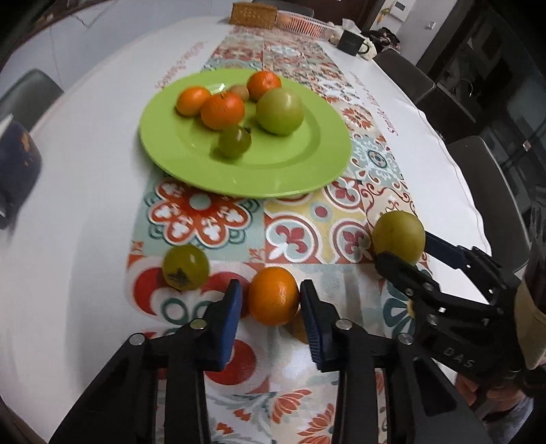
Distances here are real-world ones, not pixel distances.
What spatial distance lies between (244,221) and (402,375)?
136mm

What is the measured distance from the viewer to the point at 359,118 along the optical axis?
27.0 centimetres

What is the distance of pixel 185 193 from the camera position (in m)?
0.153

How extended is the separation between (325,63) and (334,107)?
0.817ft

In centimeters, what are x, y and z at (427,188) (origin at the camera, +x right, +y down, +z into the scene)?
(23.5, -6.6, 24.6)

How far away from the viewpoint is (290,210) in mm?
167

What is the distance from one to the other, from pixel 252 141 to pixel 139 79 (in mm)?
241

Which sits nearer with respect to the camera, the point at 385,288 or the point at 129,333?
the point at 129,333

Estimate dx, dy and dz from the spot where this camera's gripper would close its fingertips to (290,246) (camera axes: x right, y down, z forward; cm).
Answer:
(1.5, -2.4, 2.4)

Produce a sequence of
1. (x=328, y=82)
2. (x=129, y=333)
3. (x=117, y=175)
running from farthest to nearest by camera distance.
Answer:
(x=328, y=82)
(x=117, y=175)
(x=129, y=333)

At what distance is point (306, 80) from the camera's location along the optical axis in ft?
0.957

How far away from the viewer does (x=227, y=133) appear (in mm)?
150

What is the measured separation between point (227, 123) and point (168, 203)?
87mm

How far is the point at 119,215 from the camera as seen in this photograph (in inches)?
5.20

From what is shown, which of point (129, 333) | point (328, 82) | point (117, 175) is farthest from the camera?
point (328, 82)

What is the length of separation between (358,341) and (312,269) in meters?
0.086

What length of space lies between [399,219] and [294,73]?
0.317m

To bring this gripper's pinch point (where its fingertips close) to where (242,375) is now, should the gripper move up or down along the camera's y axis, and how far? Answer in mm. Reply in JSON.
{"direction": "down", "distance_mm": 57}

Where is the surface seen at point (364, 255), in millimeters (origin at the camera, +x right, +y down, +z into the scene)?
(81, 20, 168)

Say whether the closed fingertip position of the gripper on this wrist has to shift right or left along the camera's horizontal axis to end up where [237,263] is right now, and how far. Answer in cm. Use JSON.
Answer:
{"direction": "left", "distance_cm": 2.2}

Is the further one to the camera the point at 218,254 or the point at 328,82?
the point at 328,82

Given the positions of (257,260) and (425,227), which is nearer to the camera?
(257,260)

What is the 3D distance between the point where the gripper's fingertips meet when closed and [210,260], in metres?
0.043

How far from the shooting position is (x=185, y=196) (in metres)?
0.152

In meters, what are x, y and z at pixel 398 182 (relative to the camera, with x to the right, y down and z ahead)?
(0.163, -0.063, 0.226)

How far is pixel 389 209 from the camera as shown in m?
0.200

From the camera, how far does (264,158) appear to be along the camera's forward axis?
0.178 m
